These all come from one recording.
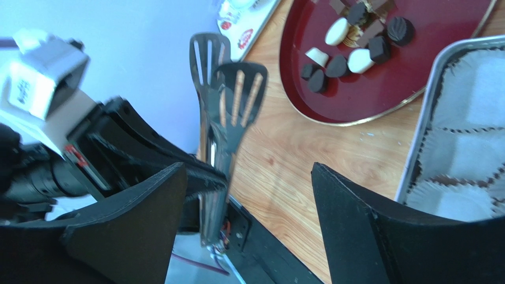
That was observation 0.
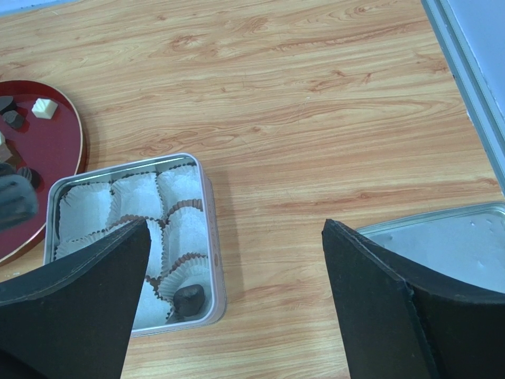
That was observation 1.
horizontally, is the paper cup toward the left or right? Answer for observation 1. left
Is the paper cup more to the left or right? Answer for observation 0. right
